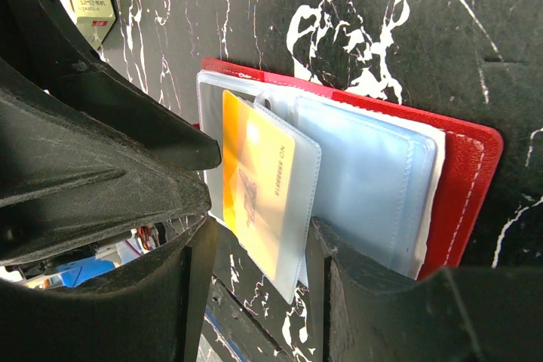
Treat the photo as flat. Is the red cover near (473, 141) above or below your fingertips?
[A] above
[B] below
A

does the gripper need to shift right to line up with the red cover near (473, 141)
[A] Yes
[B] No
A

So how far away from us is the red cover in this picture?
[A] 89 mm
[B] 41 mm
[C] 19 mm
A

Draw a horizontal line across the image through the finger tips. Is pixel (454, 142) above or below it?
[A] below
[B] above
B

